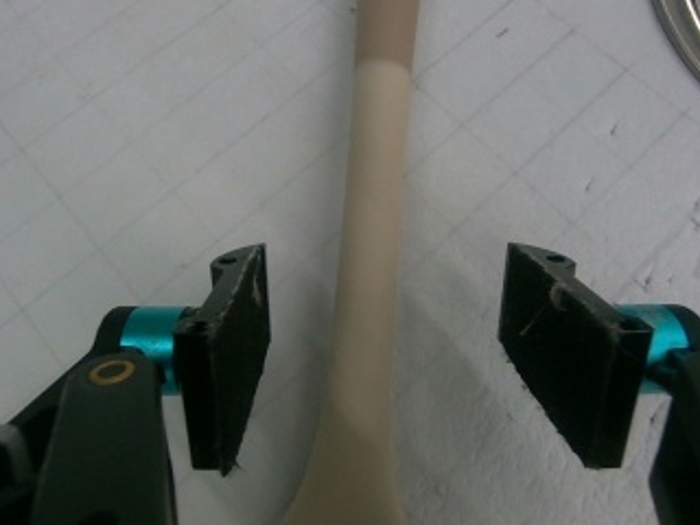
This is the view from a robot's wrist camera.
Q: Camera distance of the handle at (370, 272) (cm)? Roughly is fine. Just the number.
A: 11
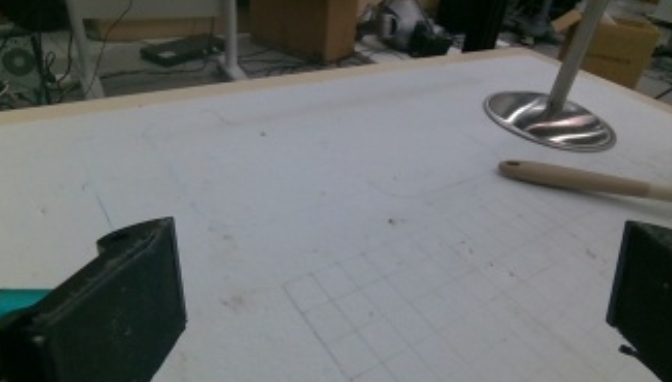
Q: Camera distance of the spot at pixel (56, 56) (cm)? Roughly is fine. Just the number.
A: 208
